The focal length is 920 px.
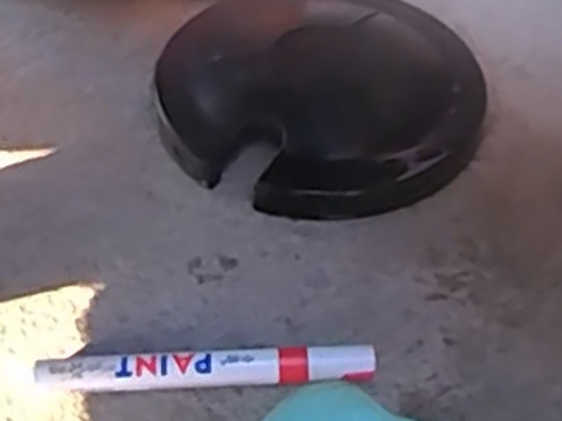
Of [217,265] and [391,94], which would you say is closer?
[217,265]

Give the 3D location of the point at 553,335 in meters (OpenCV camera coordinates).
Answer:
(0.125, 0.058, 0.415)

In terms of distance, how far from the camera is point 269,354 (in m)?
0.39

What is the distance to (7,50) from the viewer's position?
0.56m

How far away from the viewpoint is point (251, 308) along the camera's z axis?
1.409 ft

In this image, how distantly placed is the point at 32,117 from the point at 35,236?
3.62 inches

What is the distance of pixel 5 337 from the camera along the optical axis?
0.42 m

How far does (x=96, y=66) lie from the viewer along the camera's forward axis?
55.0cm

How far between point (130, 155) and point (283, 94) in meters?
0.09

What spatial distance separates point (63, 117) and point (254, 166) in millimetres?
115

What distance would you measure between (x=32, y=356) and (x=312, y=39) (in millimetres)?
225

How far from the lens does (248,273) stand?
1.453 ft

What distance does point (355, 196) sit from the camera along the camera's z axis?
1.539ft

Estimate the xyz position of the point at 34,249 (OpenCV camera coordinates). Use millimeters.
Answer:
(-118, 19, 455)

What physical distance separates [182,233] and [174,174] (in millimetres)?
42

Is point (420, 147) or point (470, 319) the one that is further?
point (420, 147)

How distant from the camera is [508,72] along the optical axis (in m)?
0.54

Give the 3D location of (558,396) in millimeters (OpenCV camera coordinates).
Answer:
(121, 81, 393)

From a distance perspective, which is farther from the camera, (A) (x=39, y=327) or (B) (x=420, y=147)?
(B) (x=420, y=147)

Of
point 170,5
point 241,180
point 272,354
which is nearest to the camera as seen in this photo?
point 272,354

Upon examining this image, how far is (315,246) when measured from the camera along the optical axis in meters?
0.45

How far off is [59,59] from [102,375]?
23.6cm

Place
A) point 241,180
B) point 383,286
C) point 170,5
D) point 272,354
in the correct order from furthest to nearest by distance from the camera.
point 170,5, point 241,180, point 383,286, point 272,354
